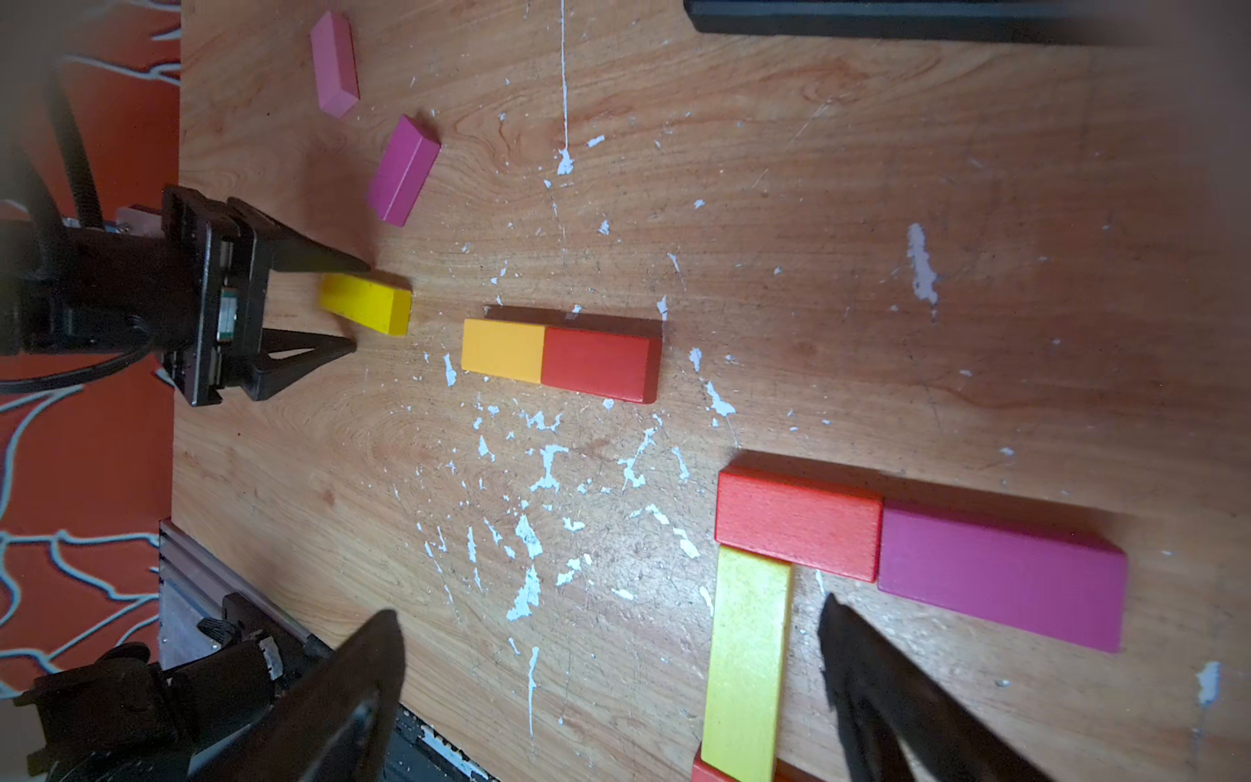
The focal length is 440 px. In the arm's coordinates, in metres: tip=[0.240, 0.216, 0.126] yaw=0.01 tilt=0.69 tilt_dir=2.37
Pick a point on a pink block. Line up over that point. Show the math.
Pink block: pixel (410, 153)
Where the gripper would land: (738, 516)
Error right in the image ≈ -0.210 m
Error up in the image ≈ 0.188 m
Image right, in the arm's axes = (cos(yaw), sin(yaw)) = (cos(0.01), sin(0.01)) = (1.000, 0.010)
Image up, in the arm's axes = (-sin(yaw), cos(yaw)) = (-0.010, 1.000)
Move = error right × image right + error up × image up = -0.210 × (1.000, 0.010) + 0.188 × (-0.010, 1.000) = (-0.212, 0.186) m
Target = tip + move = (0.240, 0.216) + (-0.212, 0.186) = (0.028, 0.402) m
Length of the move = √((-0.212)² + 0.186²) = 0.282 m
Lined up already (within 0.02 m)? 0.282 ≥ 0.02, so no
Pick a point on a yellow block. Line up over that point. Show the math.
Yellow block: pixel (753, 579)
Where the gripper would land: (738, 516)
Error right in the image ≈ 0.006 m
Error up in the image ≈ -0.023 m
Image right, in the arm's axes = (cos(yaw), sin(yaw)) = (cos(0.01), sin(0.01)) = (1.000, 0.010)
Image up, in the arm's axes = (-sin(yaw), cos(yaw)) = (-0.010, 1.000)
Move = error right × image right + error up × image up = 0.006 × (1.000, 0.010) + (-0.023) × (-0.010, 1.000) = (0.006, -0.023) m
Target = tip + move = (0.240, 0.216) + (0.006, -0.023) = (0.246, 0.193) m
Length of the move = √(0.006² + (-0.023)²) = 0.024 m
Lined up already (within 0.02 m)? 0.024 ≥ 0.02, so no
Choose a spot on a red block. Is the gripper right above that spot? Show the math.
Red block: pixel (797, 519)
Where the gripper would land: (738, 516)
Error right in the image ≈ 0.022 m
Error up in the image ≈ 0.002 m
Image right, in the arm's axes = (cos(yaw), sin(yaw)) = (cos(0.01), sin(0.01)) = (1.000, 0.010)
Image up, in the arm's axes = (-sin(yaw), cos(yaw)) = (-0.010, 1.000)
Move = error right × image right + error up × image up = 0.022 × (1.000, 0.010) + 0.002 × (-0.010, 1.000) = (0.022, 0.002) m
Target = tip + move = (0.240, 0.216) + (0.022, 0.002) = (0.262, 0.218) m
Length of the move = √(0.022² + 0.002²) = 0.022 m
Lined up (within 0.02 m)? 0.022 ≥ 0.02, so no
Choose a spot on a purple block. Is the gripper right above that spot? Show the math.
Purple block: pixel (1040, 582)
Where the gripper would land: (738, 516)
Error right in the image ≈ 0.091 m
Error up in the image ≈ -0.006 m
Image right, in the arm's axes = (cos(yaw), sin(yaw)) = (cos(0.01), sin(0.01)) = (1.000, 0.010)
Image up, in the arm's axes = (-sin(yaw), cos(yaw)) = (-0.010, 1.000)
Move = error right × image right + error up × image up = 0.091 × (1.000, 0.010) + (-0.006) × (-0.010, 1.000) = (0.091, -0.005) m
Target = tip + move = (0.240, 0.216) + (0.091, -0.005) = (0.331, 0.211) m
Length of the move = √(0.091² + (-0.005)²) = 0.091 m
Lined up (within 0.02 m)? 0.091 ≥ 0.02, so no
